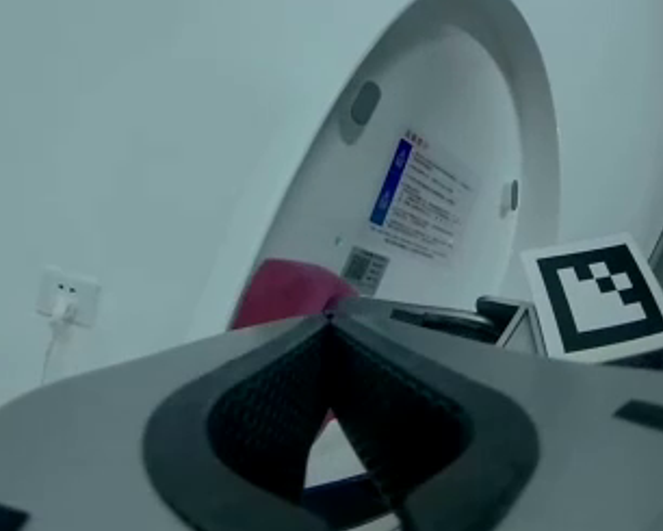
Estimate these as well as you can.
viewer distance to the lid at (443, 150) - 0.30 metres
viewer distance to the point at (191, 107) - 0.34 metres
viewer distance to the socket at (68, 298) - 0.40 metres
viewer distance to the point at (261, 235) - 0.16 metres
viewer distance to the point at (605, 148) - 0.75 metres
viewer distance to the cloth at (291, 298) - 0.23 metres
